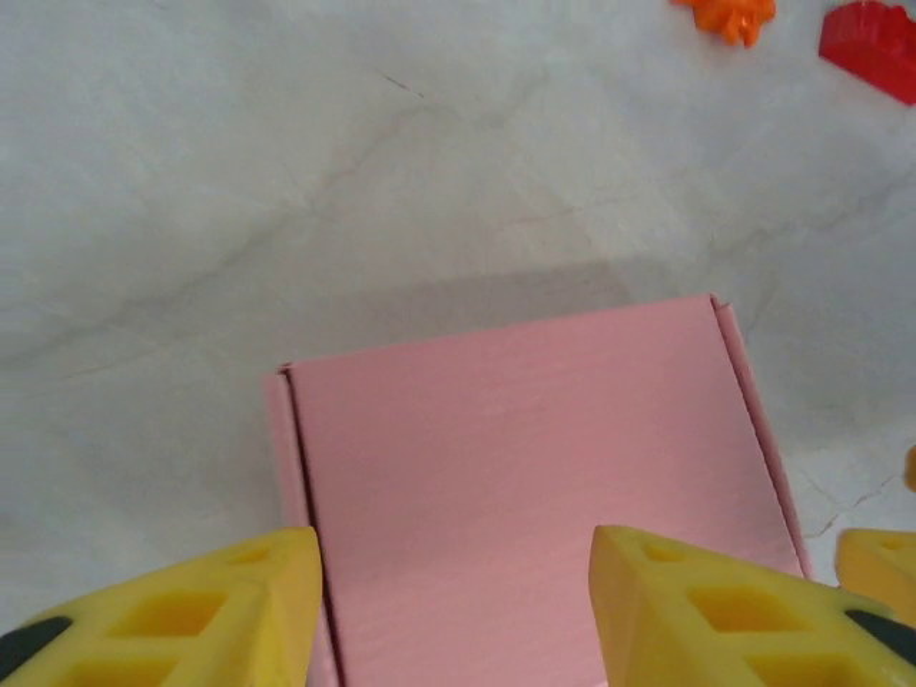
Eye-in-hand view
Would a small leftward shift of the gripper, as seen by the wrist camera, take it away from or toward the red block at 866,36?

away from

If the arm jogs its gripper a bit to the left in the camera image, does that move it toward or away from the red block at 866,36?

away from

